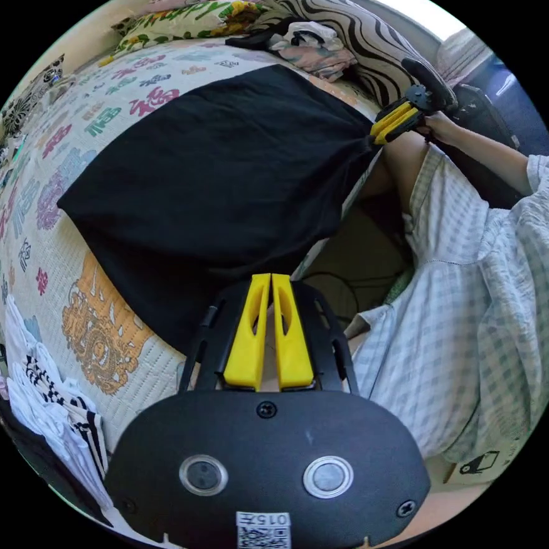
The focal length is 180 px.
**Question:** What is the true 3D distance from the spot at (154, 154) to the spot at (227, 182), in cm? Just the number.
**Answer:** 15.4

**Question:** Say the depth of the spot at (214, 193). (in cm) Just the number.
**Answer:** 23.8

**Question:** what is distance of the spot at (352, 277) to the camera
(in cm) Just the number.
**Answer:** 93.6

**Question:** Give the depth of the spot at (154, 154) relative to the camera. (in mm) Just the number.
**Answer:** 220

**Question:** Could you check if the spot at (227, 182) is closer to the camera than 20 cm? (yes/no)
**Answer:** no

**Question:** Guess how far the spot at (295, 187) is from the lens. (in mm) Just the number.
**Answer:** 269

